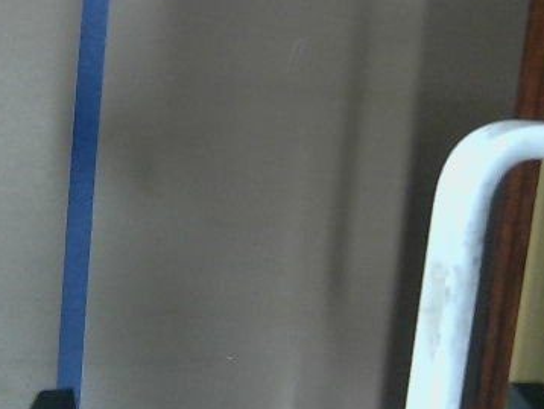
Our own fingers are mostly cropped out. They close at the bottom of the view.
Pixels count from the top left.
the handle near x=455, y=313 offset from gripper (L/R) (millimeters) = 37 to the right
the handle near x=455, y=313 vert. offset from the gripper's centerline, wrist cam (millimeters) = 22 up
